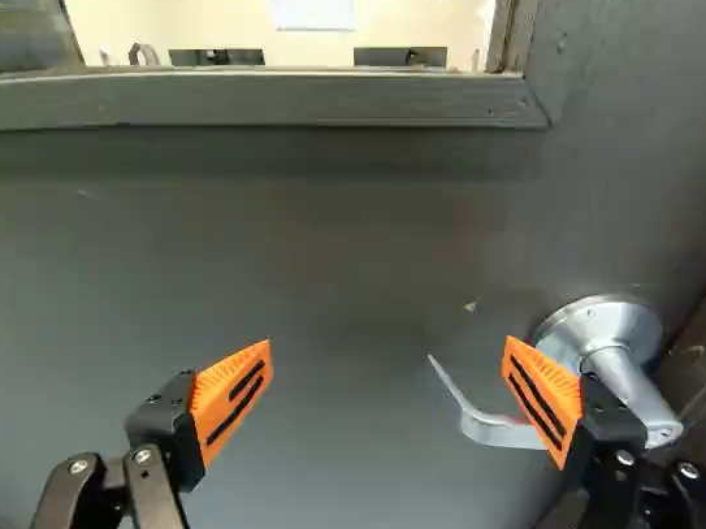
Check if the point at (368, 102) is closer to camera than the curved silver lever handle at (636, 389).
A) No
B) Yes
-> B
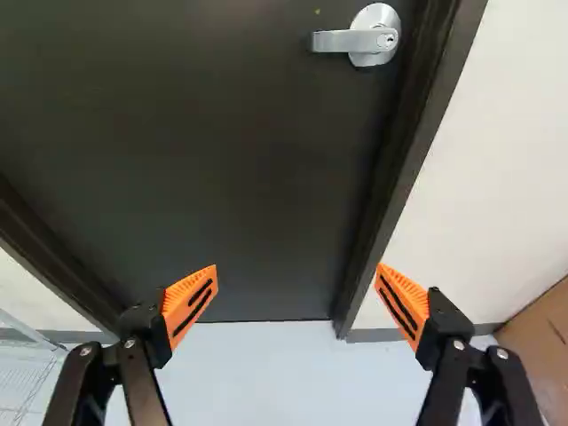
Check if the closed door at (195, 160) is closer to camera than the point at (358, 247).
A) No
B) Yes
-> B
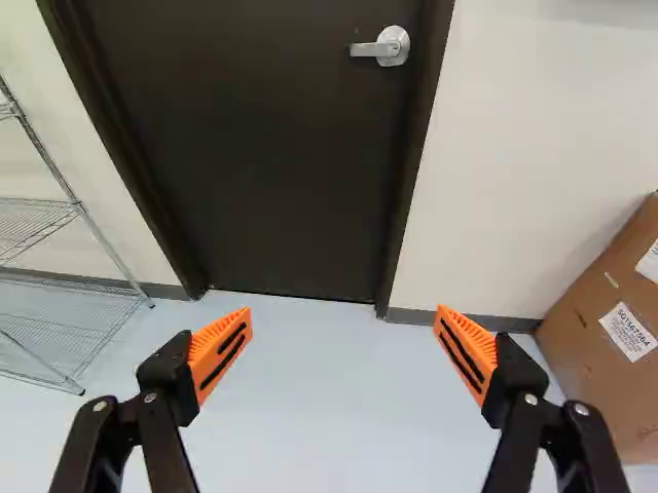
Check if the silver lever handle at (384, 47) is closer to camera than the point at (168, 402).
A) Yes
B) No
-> B
